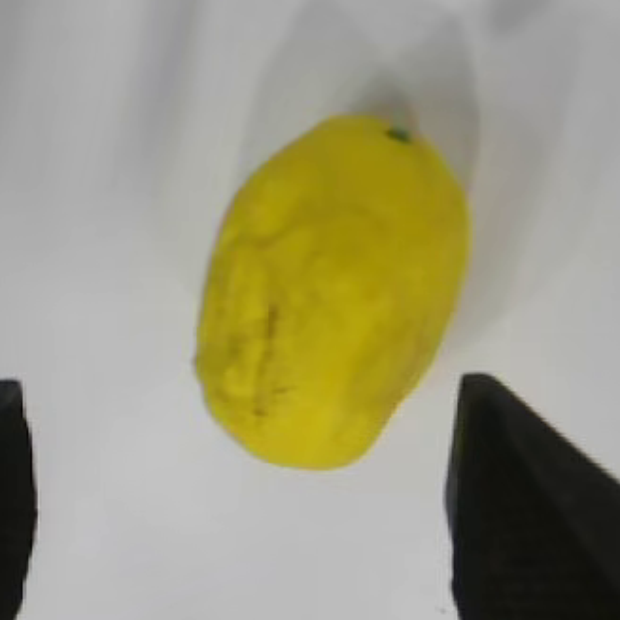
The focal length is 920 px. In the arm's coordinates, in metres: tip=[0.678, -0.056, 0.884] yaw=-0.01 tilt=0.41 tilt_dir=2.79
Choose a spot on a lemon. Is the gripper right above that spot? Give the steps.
Lemon: pixel (333, 292)
Going straight down, the gripper lands at: (328, 320)
Error right in the image ≈ 0.001 m
Error up in the image ≈ 0.005 m
Image right, in the arm's axes = (cos(yaw), sin(yaw)) = (cos(-0.01), sin(-0.01)) = (1.000, -0.010)
Image up, in the arm's axes = (-sin(yaw), cos(yaw)) = (0.010, 1.000)
Move = error right * image right + error up * image up = 0.001 * (1.000, -0.010) + 0.005 * (0.010, 1.000) = (0.001, 0.005) m
Target = tip + move = (0.678, -0.056) + (0.001, 0.005) = (0.679, -0.051) m
Distance to move = sqrt(0.001^2 + 0.005^2) = 0.005 m
Lined up (within 0.02 m)? 0.005 < 0.02, so yes
